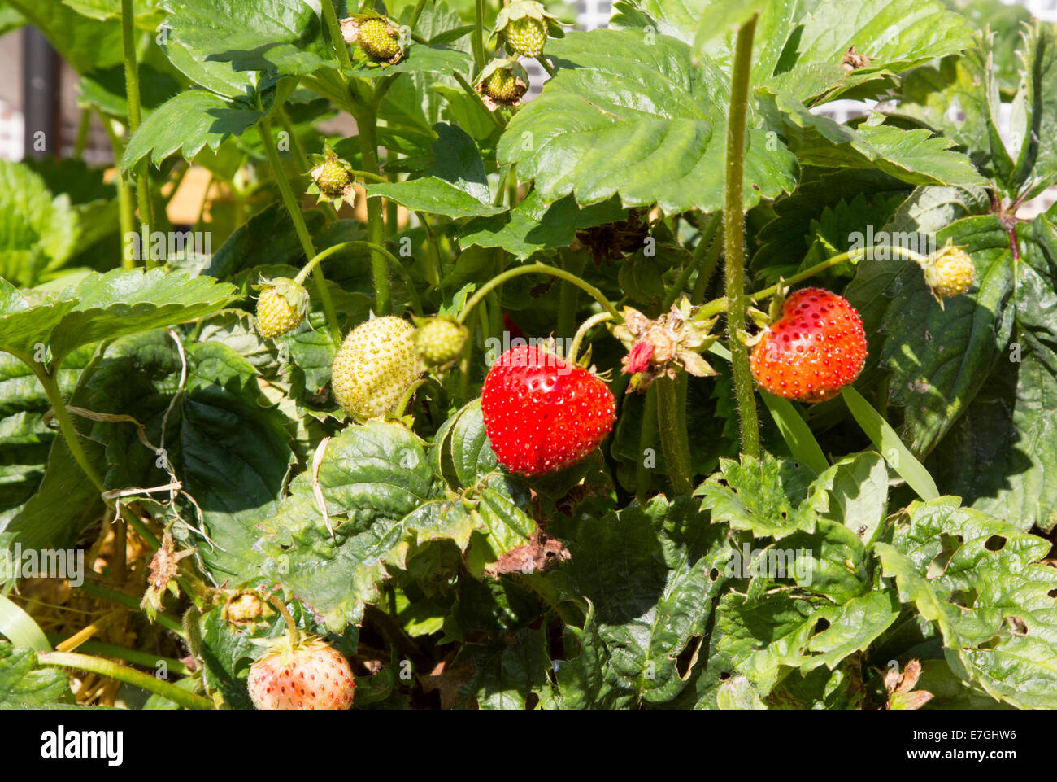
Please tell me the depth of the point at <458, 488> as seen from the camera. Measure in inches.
13.7 inches
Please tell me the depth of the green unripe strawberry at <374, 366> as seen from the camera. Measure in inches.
13.6 inches
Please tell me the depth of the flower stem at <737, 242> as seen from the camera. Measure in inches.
12.2 inches
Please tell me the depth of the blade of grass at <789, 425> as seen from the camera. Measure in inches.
14.1 inches
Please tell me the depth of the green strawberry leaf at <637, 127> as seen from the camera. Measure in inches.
12.8 inches
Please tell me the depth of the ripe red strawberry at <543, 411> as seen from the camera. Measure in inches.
12.4 inches
